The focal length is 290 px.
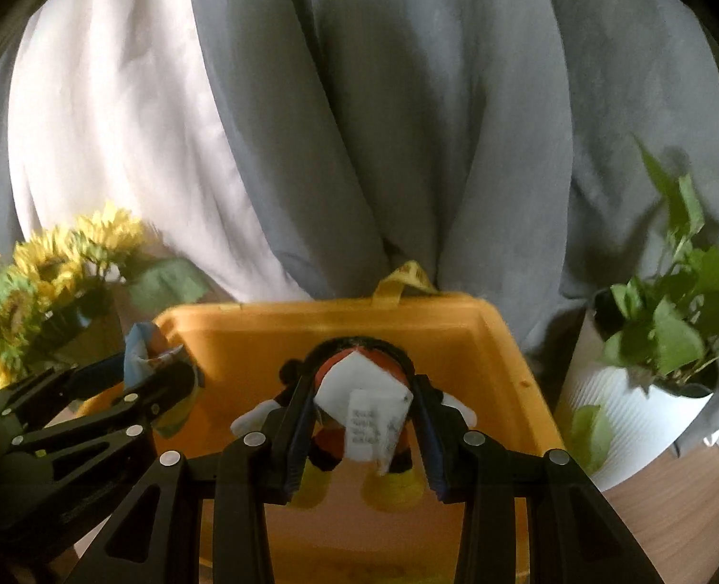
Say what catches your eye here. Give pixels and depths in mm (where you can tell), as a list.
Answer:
- Mickey Mouse plush (359, 397): 99 mm
- bean bag (142, 354): 123 mm
- orange bin (244, 330): 230 mm
- white pot (645, 406)

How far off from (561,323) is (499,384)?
204 mm

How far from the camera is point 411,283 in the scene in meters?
0.208

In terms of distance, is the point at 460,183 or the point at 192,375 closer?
the point at 192,375

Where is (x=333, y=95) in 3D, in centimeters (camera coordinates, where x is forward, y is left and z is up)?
(18.7, 2.0, 15.0)

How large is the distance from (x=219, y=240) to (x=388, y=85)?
0.722 ft

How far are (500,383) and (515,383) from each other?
1.3cm

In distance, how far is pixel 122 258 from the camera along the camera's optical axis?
0.725 ft

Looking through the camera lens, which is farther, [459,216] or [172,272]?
[172,272]

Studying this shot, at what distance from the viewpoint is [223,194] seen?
29.1 centimetres

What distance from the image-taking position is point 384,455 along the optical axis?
0.303 feet

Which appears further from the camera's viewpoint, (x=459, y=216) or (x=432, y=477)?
(x=459, y=216)

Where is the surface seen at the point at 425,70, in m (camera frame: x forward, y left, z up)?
(0.190, -0.054, 0.185)

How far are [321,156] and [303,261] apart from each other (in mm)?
157

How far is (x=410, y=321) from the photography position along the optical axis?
0.706 ft

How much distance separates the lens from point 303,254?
1.097 ft

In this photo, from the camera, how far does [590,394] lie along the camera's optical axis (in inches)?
5.44

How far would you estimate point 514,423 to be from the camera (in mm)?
124
